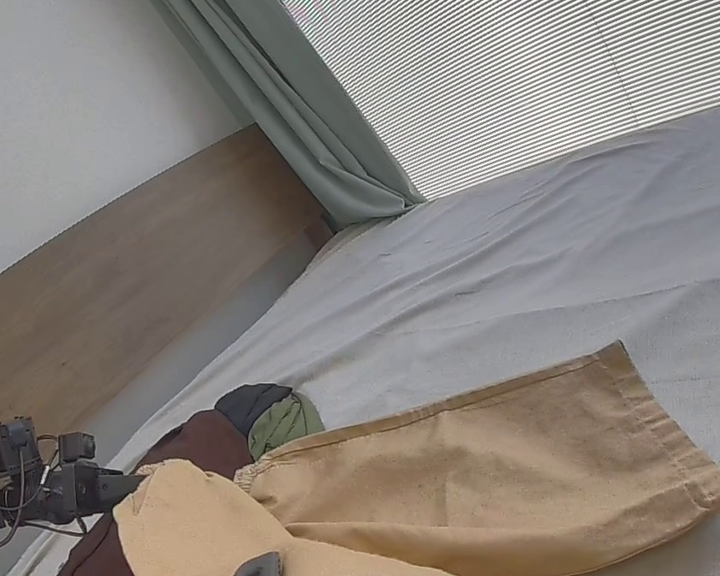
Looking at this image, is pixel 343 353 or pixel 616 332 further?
pixel 343 353

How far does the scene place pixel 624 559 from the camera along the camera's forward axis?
241 mm

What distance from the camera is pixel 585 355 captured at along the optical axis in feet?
1.493

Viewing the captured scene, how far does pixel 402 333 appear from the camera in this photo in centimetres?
70.1

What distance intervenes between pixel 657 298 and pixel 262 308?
3.351 feet

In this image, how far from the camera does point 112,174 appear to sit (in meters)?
1.067

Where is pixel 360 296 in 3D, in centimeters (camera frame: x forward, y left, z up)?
(92.6, -0.1, -1.8)

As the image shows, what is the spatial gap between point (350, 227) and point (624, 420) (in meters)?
1.194

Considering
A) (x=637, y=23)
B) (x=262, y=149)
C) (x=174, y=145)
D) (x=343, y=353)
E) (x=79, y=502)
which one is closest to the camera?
(x=79, y=502)

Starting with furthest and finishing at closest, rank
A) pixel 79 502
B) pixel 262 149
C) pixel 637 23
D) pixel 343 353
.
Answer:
pixel 262 149, pixel 637 23, pixel 343 353, pixel 79 502

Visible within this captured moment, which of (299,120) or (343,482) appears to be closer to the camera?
(343,482)

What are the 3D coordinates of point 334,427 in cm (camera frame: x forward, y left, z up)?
(57.5, 3.2, -18.6)

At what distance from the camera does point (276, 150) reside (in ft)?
4.777

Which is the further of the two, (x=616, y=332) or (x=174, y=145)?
(x=174, y=145)

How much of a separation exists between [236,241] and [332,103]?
49.8 centimetres

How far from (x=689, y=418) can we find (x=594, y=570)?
153 millimetres

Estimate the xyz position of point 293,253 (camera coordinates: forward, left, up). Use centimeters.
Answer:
(140.5, 21.1, 11.0)

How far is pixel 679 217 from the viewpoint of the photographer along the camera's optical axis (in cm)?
57.3

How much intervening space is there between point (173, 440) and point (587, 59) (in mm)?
1253

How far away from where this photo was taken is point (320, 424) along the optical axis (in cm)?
59.0

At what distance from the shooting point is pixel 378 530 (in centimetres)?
32.3

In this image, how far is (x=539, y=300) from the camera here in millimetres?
592

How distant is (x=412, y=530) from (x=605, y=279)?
41.2 centimetres
